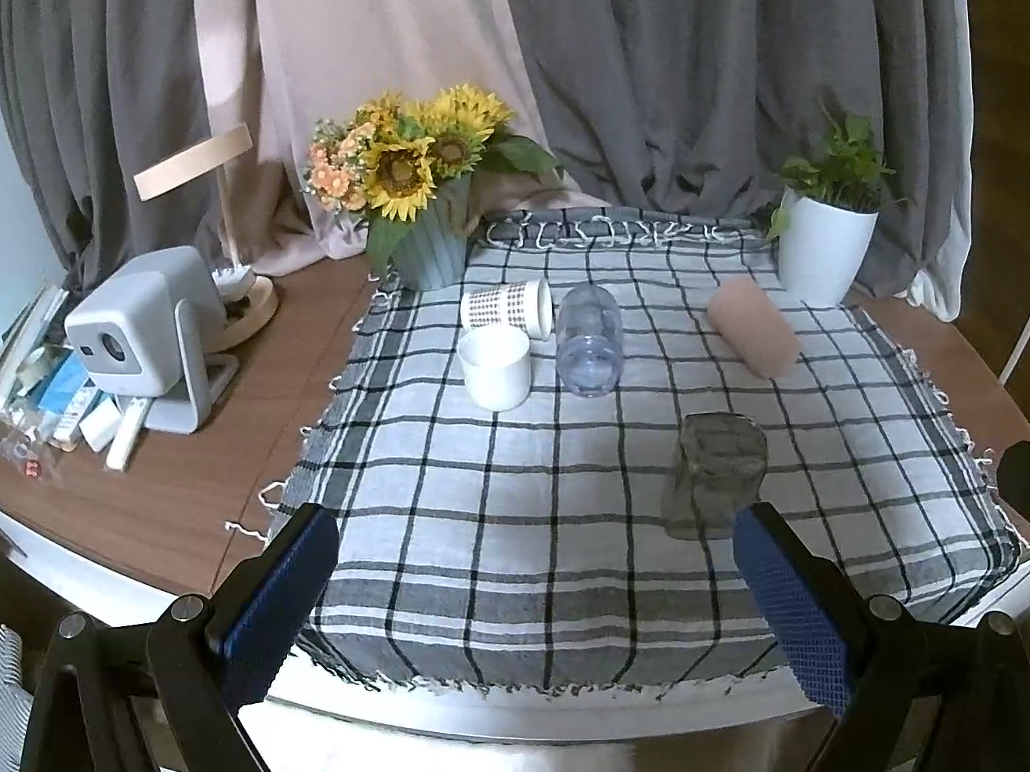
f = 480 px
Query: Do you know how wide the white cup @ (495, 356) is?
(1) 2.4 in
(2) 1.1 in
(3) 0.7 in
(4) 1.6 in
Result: 1
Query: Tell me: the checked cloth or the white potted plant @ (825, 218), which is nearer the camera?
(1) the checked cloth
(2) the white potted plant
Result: 1
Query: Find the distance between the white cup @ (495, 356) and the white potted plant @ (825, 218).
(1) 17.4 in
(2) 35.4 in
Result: 1
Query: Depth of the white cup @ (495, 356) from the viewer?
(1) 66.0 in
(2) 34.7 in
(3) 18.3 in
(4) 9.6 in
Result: 3
